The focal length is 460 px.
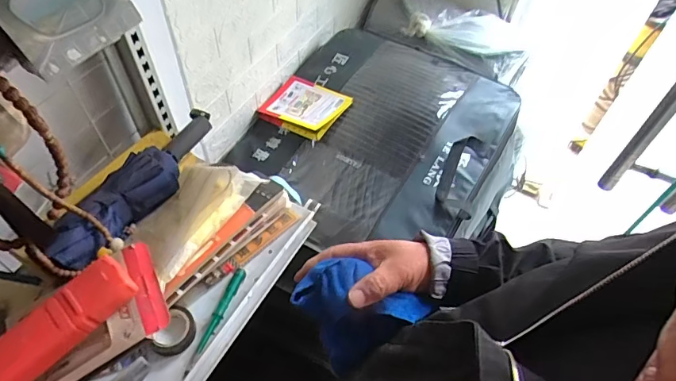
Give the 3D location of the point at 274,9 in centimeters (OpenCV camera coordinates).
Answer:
(-14.7, -41.8, 106.1)

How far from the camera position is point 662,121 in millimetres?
801

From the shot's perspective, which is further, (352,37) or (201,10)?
(352,37)

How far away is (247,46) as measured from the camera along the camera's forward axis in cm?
104.6

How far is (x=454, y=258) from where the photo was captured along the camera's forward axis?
483 millimetres

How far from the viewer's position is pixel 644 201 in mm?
1722

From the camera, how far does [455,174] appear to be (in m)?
1.01

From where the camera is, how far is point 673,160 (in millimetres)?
865

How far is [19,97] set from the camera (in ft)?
1.50

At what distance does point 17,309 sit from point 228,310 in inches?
10.85

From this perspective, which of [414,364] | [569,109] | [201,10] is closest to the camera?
[414,364]

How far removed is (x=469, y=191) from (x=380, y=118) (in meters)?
0.28

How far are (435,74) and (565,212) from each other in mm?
967

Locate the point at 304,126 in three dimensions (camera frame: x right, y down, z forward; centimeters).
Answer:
(-8.1, -15.4, 110.6)

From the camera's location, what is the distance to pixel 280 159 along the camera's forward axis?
112.9 centimetres

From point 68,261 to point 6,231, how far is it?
0.247ft

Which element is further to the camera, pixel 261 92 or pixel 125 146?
pixel 261 92

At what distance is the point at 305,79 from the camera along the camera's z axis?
1230mm

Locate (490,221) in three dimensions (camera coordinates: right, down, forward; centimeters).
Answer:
(39.6, 8.1, 119.4)

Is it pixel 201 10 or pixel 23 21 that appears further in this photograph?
pixel 201 10

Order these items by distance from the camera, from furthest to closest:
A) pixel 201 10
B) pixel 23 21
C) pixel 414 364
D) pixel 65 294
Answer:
pixel 201 10 → pixel 65 294 → pixel 23 21 → pixel 414 364

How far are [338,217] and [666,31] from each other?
3.141 ft

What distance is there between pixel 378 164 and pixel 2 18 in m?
0.77
